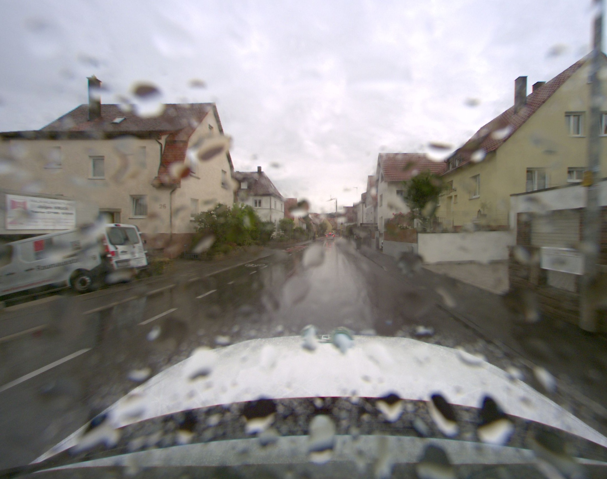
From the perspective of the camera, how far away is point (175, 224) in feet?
52.5

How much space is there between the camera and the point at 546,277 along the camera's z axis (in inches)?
208

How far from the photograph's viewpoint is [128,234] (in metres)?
9.69

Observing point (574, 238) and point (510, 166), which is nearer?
point (574, 238)

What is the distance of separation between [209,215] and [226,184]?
7458 millimetres

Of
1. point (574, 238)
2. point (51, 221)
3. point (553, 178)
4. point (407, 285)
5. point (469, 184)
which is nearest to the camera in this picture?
point (407, 285)

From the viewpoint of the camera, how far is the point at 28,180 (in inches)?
662

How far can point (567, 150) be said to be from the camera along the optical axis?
40.6 ft

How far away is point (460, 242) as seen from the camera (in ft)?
37.0

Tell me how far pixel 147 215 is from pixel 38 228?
22.5 feet

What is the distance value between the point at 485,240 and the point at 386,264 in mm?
4336

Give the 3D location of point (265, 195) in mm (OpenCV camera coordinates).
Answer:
(-5231, -6210, 38770)

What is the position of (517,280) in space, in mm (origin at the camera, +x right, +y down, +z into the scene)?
(4418, 846, 5228)

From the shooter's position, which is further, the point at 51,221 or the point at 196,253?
the point at 196,253

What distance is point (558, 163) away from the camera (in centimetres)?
1245

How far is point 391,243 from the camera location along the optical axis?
16.6 meters

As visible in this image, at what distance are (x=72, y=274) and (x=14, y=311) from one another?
278cm

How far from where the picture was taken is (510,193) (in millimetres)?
12818

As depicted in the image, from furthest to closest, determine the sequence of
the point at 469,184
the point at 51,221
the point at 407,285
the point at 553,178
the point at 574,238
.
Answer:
the point at 469,184, the point at 553,178, the point at 51,221, the point at 574,238, the point at 407,285

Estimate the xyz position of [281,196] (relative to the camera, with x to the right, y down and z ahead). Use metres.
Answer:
(-3.53, -7.09, 45.44)

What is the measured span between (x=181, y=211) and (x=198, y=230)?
1467 mm

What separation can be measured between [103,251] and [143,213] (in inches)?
359

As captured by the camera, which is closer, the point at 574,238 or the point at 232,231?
the point at 574,238
